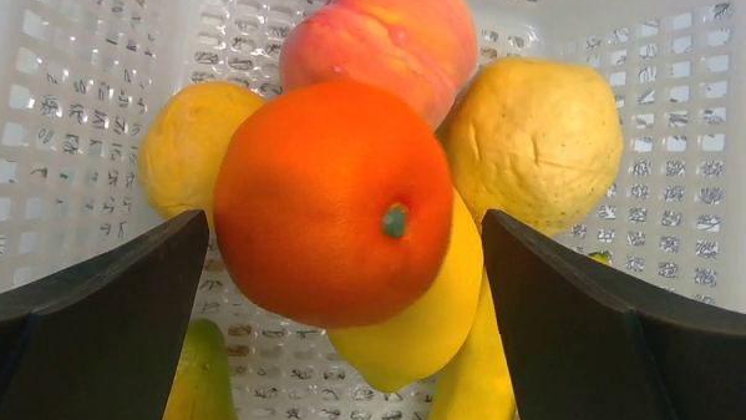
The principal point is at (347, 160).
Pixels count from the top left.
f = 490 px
### What are the coordinates, in cm, of the lemon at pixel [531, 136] in a camera-centered frame with axes x right, y up, z backward?
[7.0, 0.9, -18.7]

